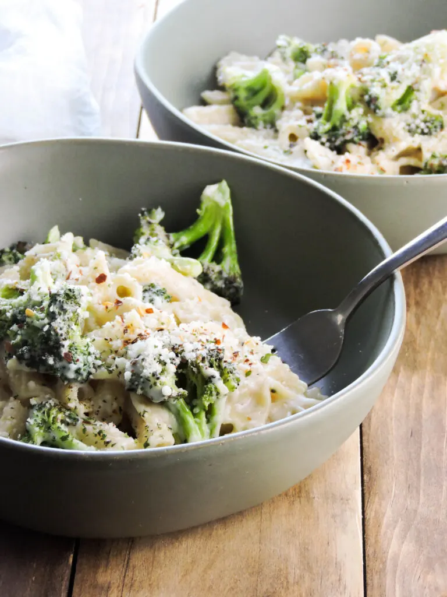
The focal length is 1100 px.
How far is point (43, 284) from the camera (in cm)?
39.0
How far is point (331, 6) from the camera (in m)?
0.580
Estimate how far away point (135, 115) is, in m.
0.564
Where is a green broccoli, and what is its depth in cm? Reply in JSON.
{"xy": [216, 242], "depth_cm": 44.3}
